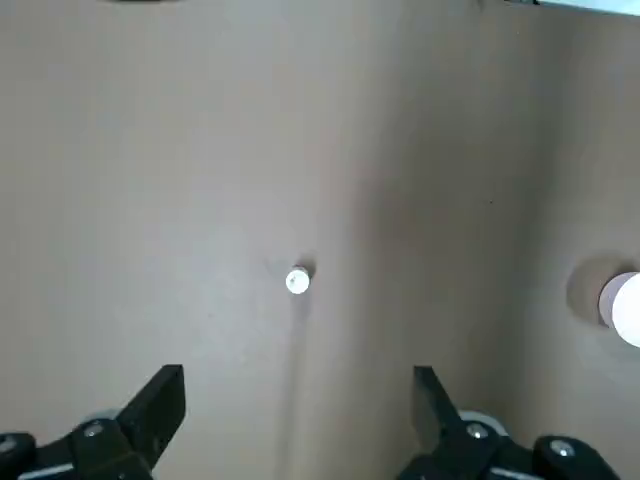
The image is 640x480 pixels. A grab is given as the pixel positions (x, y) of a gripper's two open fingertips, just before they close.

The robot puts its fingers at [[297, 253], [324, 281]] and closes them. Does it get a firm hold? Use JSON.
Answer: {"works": false, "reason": "slips"}

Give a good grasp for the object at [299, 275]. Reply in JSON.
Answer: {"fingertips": [[281, 275], [315, 280]]}

